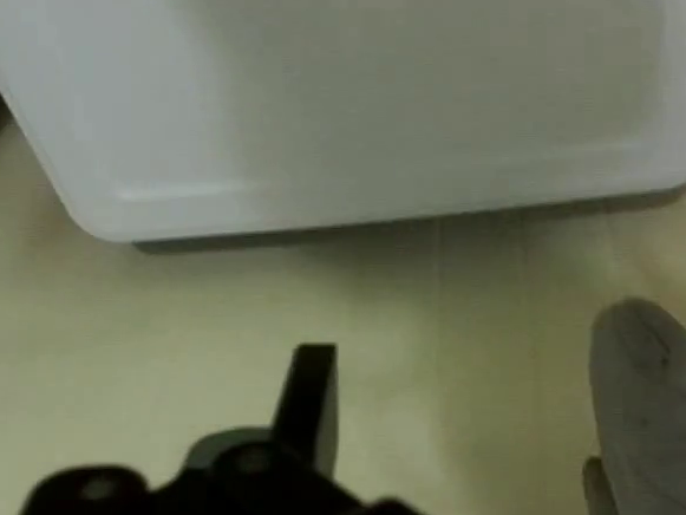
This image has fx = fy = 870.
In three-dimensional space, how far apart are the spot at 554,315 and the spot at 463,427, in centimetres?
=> Approximately 14.6 cm
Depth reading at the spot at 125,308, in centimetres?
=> Approximately 89.2 cm
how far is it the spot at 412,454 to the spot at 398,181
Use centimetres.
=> Approximately 23.2 cm
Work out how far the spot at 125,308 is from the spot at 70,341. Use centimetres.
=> Approximately 6.2 cm
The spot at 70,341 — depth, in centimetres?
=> Approximately 87.0 cm
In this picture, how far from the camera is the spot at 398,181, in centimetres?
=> Approximately 74.8 cm
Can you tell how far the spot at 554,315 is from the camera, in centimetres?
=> Approximately 76.6 cm
